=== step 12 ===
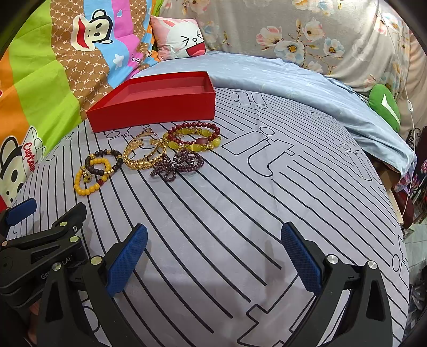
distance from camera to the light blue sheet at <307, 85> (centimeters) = 48.6
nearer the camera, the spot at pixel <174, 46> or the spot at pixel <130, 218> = spot at pixel <130, 218>
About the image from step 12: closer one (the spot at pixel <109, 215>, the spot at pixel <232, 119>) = spot at pixel <109, 215>
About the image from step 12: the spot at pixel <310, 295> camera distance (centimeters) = 9.3
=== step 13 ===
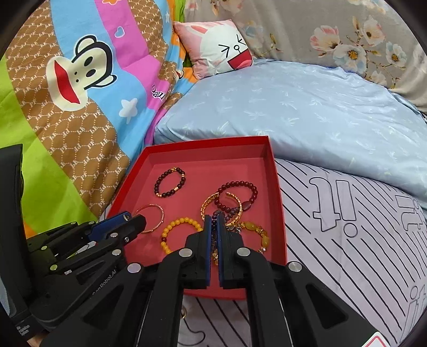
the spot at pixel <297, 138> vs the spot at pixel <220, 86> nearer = spot at pixel <297, 138>
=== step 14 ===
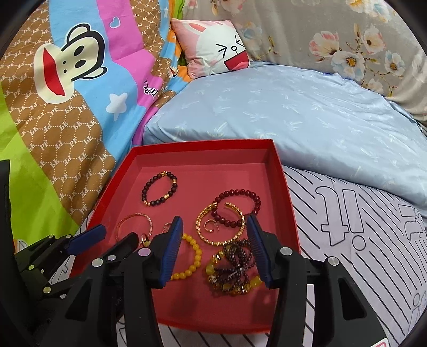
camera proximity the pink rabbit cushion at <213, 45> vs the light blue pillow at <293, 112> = light blue pillow
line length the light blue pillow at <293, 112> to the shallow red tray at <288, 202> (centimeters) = 26.3
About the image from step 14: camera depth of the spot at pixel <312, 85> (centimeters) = 49.7
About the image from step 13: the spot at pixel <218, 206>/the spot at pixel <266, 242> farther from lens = spot at pixel <218, 206>
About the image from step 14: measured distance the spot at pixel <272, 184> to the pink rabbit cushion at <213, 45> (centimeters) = 68.0
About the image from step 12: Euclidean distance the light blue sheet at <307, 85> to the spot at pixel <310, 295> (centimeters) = 66.2
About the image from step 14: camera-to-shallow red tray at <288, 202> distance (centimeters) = 16.0
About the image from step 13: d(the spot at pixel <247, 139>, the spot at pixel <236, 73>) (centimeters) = 55.3
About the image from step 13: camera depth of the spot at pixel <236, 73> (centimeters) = 63.7
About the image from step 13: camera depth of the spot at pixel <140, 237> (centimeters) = 22.9
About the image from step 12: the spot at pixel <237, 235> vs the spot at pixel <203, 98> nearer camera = spot at pixel <237, 235>
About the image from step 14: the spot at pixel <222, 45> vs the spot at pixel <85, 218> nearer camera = spot at pixel <85, 218>
